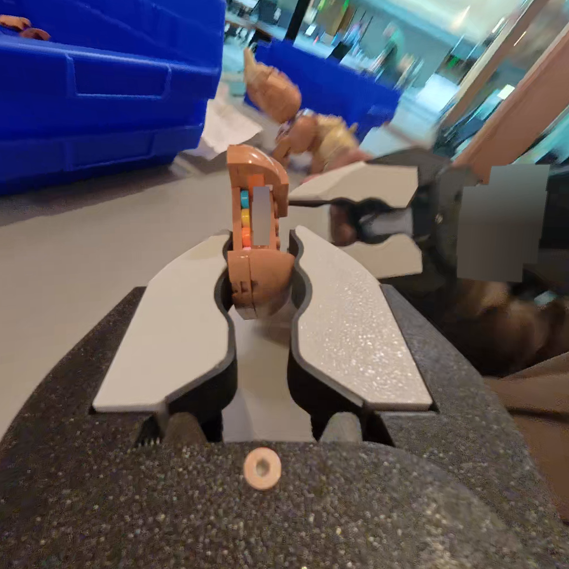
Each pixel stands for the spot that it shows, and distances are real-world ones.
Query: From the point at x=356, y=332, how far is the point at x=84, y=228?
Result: Approx. 21.2cm
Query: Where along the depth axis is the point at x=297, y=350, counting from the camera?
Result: Approx. 7.6cm
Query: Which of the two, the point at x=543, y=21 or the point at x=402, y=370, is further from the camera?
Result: The point at x=543, y=21
